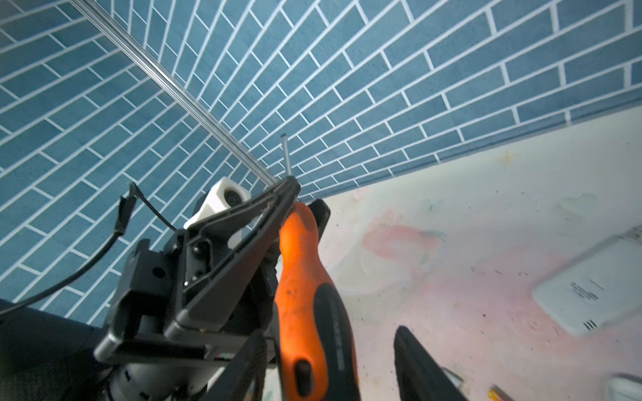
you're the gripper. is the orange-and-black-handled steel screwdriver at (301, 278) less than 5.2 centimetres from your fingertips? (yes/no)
Yes
